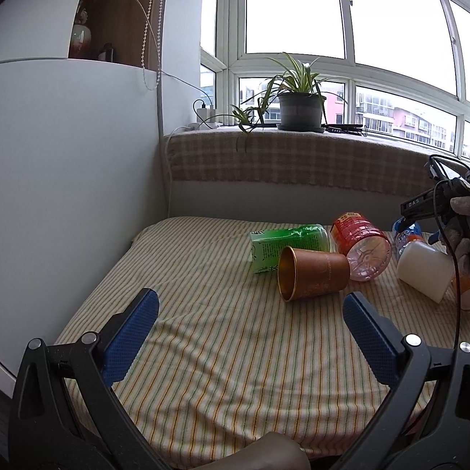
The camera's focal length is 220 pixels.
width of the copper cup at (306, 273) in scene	5.6 cm
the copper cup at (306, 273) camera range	24.8 cm
